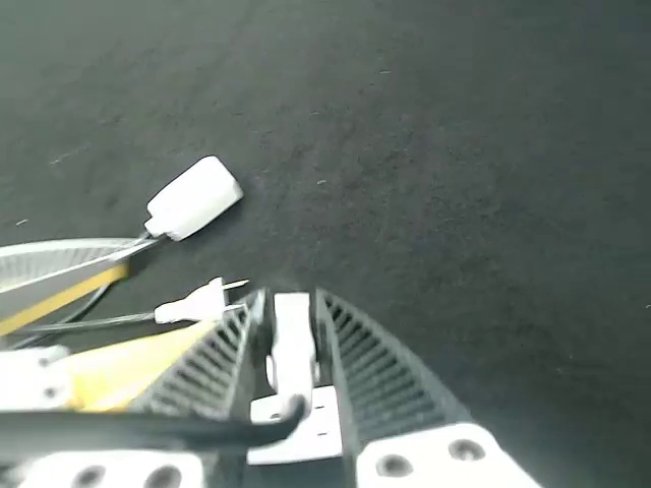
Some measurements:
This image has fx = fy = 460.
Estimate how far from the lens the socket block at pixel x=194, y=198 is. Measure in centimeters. It's about 28.9 cm away.
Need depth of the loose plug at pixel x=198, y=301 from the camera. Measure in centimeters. 26.8 cm or so.
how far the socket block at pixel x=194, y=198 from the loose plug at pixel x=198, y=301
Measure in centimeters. I get 6.5 cm.
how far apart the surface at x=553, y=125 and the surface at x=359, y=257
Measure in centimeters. approx 14.2 cm
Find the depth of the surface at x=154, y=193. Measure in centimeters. Maybe 31.9 cm.
